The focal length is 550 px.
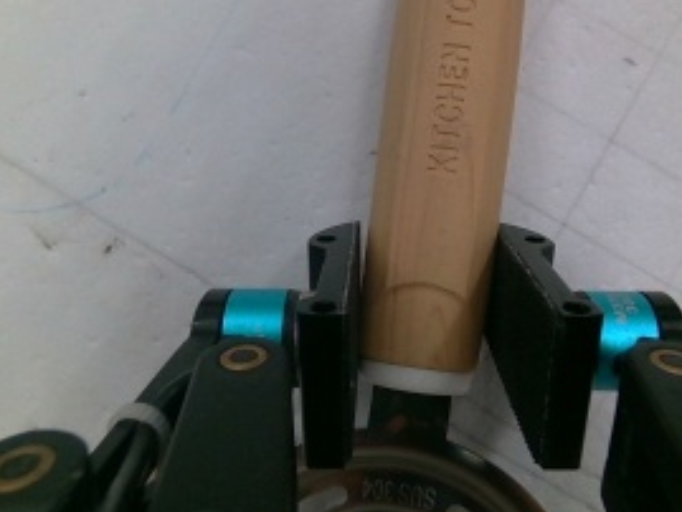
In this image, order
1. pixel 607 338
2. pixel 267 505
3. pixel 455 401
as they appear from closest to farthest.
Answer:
pixel 267 505 < pixel 607 338 < pixel 455 401

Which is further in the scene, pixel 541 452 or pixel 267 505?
pixel 541 452

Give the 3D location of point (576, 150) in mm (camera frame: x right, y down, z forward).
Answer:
(47, -21, 107)

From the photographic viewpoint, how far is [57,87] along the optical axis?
0.117 metres

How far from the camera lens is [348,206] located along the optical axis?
0.111 metres

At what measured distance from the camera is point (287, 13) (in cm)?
11.3

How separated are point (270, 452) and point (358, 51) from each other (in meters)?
0.084

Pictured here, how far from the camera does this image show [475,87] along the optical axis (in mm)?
85

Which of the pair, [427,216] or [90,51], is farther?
[90,51]

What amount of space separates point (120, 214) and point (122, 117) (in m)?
0.020

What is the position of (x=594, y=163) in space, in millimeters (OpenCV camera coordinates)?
(51, -18, 106)

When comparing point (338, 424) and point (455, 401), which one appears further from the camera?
point (455, 401)

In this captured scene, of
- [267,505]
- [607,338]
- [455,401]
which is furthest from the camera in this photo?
[455,401]

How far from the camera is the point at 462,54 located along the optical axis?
0.280 ft

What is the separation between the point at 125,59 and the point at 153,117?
1.4cm

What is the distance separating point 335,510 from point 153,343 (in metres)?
0.051

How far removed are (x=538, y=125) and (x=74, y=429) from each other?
0.366 ft

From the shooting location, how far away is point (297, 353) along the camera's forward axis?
0.074m

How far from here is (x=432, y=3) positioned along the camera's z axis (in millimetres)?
86

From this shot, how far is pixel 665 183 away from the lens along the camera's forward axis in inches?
4.13

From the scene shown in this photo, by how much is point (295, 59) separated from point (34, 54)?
5.5 cm

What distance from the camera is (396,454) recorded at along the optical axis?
0.085 meters

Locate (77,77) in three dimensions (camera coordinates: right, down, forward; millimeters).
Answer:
(-55, -37, 117)
